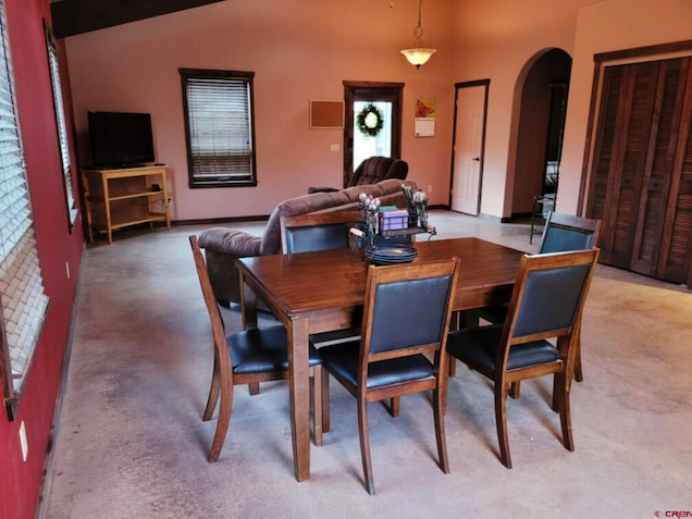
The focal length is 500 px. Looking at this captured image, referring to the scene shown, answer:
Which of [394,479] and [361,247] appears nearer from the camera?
[394,479]

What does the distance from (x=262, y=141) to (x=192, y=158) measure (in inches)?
43.1

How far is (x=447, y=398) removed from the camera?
271 centimetres

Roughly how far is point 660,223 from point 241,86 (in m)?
5.75

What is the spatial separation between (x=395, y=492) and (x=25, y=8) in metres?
3.33

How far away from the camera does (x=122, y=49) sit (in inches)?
267

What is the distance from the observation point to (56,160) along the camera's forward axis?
378 centimetres

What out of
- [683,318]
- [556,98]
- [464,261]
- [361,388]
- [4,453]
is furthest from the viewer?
[556,98]

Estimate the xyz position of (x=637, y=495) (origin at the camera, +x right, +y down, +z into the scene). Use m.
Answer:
(1.16, 0.94, 2.00)

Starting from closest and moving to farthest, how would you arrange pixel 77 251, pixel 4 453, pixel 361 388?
1. pixel 4 453
2. pixel 361 388
3. pixel 77 251

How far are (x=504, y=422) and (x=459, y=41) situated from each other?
25.3 feet

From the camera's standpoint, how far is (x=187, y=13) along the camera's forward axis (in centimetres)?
698

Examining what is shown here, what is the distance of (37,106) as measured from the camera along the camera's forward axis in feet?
10.2

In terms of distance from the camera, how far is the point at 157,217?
7.11 meters

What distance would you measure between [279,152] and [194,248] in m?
6.10

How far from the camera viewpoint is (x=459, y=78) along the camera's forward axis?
8.55 metres

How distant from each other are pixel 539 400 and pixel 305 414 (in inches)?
54.7

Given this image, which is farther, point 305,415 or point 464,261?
point 464,261

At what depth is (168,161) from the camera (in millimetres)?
7328

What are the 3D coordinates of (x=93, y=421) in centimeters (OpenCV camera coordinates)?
(-125, 80, 249)

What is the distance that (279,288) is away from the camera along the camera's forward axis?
2.19 m

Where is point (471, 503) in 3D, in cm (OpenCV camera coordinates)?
(49, 95, 195)

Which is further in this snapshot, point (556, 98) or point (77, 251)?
point (556, 98)
